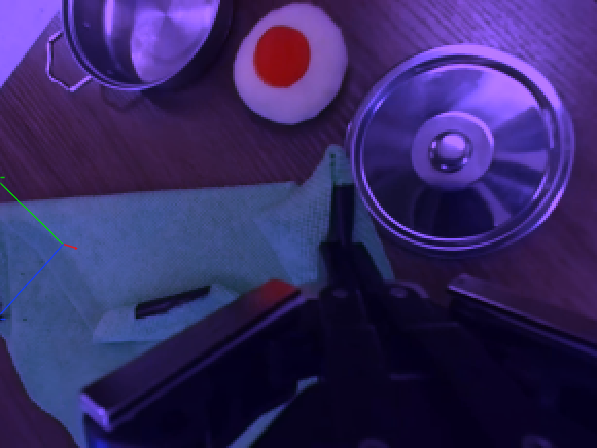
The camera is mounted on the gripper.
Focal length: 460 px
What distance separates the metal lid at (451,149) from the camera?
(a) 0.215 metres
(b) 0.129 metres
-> a
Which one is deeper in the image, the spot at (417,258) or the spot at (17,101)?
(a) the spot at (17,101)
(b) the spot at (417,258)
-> a
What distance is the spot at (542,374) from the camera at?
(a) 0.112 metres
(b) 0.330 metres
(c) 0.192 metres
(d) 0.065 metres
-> a
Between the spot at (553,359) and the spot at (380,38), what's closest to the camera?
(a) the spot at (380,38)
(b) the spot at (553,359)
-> b
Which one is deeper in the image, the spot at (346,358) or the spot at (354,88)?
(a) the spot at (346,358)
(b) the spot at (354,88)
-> b
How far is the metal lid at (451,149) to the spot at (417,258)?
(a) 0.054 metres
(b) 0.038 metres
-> a
